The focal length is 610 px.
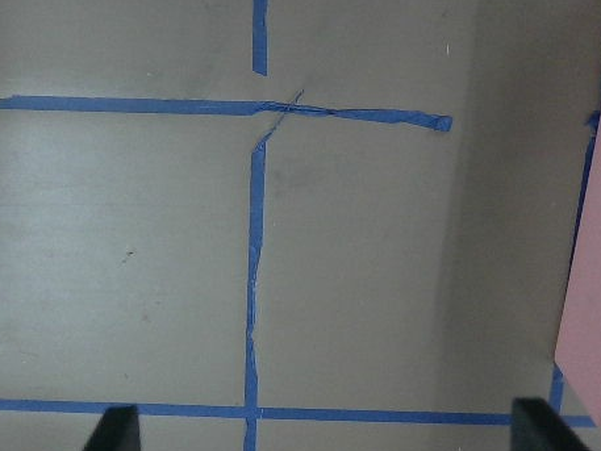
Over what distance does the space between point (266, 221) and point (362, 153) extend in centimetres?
8.5

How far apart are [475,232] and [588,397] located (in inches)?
5.12

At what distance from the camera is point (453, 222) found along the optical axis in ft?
1.471

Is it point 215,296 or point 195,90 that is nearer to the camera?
point 195,90

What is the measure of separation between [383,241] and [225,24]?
0.190 m

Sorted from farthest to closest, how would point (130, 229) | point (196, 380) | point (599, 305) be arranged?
point (196, 380), point (130, 229), point (599, 305)

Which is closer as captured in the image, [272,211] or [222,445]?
[272,211]

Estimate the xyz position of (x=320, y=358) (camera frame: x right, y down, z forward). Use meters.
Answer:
(0.015, 0.101, 0.472)

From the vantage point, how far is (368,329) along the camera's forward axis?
1.534 feet

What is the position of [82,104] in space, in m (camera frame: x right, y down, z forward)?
(-0.152, -0.084, 0.417)

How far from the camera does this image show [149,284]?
453mm

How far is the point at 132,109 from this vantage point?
419mm

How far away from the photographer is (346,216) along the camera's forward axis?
1.458 ft

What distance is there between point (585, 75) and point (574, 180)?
0.242ft

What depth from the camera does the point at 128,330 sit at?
1.516 feet

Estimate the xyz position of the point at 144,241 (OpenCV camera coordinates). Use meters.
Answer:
(-0.115, 0.012, 0.445)

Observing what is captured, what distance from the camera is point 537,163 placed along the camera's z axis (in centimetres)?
43.9

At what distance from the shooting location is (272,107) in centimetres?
42.2

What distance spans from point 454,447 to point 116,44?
398 millimetres

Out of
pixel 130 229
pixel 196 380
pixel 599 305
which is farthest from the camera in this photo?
pixel 196 380

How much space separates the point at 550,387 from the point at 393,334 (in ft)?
0.426

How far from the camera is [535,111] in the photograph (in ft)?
1.409

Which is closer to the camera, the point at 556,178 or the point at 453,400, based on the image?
the point at 556,178
